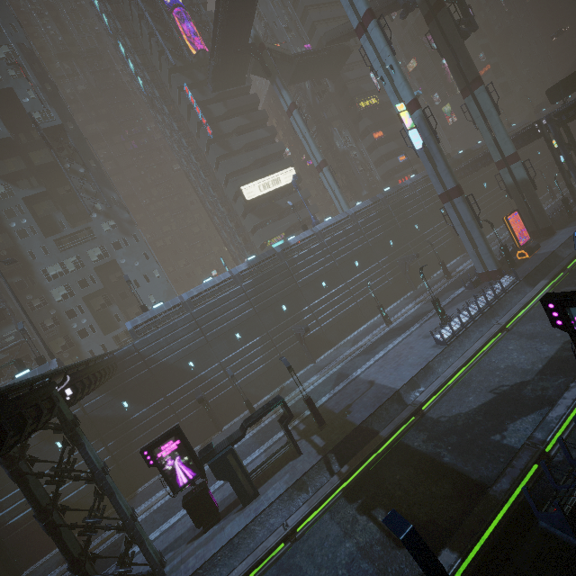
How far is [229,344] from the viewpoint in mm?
30891

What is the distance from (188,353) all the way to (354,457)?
19009mm

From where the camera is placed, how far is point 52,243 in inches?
1512

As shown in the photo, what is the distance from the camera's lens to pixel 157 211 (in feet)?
220

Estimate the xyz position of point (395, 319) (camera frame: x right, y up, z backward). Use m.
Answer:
(12.23, -3.63, -32.75)

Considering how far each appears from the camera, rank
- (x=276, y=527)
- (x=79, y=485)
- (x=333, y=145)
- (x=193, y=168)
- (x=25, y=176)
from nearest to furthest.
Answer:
(x=276, y=527)
(x=79, y=485)
(x=25, y=176)
(x=193, y=168)
(x=333, y=145)

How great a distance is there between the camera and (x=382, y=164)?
55531mm

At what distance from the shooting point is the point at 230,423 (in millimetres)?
29500

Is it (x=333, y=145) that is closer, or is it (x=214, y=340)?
(x=214, y=340)

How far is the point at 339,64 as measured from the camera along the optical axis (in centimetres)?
4988

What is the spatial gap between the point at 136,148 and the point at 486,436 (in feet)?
259

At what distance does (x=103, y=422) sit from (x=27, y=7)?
91177mm

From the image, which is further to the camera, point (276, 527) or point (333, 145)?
point (333, 145)

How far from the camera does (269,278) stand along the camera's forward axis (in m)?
33.4

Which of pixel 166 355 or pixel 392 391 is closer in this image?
pixel 392 391

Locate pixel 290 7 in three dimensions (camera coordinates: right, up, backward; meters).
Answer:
(0.43, 53.30, -54.75)

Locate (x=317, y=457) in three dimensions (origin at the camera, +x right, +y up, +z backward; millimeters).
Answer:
(1798, -10428, -17703)

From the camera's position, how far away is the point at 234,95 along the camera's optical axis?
4884cm

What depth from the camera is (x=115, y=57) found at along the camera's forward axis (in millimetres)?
68250

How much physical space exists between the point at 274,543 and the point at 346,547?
3599 mm

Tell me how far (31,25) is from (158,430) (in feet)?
298

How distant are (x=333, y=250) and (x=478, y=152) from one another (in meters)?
35.1

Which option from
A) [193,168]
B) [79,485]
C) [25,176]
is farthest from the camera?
[193,168]
